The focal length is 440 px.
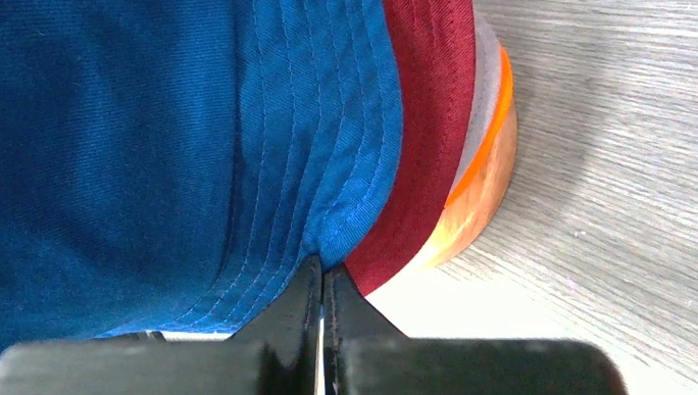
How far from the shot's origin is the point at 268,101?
0.119 meters

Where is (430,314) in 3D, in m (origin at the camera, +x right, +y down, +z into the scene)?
(0.047, 0.069, 0.258)

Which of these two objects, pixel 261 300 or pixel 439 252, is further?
pixel 439 252

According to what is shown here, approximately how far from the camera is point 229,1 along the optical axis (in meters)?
0.108

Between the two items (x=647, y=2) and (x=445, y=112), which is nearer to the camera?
(x=445, y=112)

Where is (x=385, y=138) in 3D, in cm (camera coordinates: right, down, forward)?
(1.1, -1.7, 13.1)

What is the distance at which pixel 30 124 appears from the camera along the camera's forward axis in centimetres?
8.8

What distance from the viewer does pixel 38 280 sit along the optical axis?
9.4cm

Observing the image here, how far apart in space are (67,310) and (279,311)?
0.170ft

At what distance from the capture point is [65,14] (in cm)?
8.9

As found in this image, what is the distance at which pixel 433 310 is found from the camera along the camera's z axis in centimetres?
25.6

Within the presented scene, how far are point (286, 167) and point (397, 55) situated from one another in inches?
1.93

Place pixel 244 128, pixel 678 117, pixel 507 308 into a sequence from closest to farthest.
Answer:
pixel 244 128 → pixel 678 117 → pixel 507 308

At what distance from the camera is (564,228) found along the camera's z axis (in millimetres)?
211

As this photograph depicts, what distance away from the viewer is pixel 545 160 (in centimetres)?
22.0

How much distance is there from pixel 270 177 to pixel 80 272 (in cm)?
5.3

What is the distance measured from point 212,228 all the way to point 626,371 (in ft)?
0.599

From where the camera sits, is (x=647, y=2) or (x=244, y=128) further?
(x=647, y=2)

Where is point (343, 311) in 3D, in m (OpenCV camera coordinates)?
(-0.001, 0.025, 0.094)

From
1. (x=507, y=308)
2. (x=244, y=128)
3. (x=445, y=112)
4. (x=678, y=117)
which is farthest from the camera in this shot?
(x=507, y=308)

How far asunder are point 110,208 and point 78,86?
0.092 feet

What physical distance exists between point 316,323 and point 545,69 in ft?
0.619

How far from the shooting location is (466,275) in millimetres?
244
